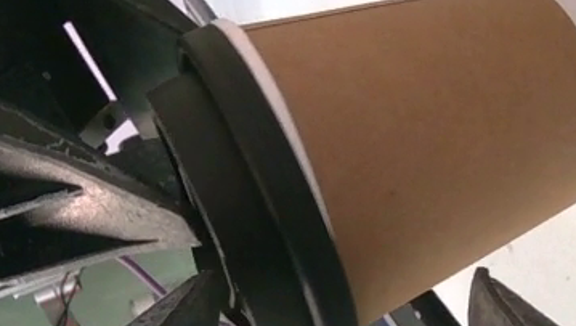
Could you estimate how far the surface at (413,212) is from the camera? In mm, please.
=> The camera is 144mm from the surface at (413,212).
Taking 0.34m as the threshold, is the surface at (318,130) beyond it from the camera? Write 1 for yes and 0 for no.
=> 0
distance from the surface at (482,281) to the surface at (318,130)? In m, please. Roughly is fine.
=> Looks like 0.04m.
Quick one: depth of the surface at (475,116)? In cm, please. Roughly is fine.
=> The camera is 15cm from the surface at (475,116).
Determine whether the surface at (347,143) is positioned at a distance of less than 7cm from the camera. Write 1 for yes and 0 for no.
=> 0
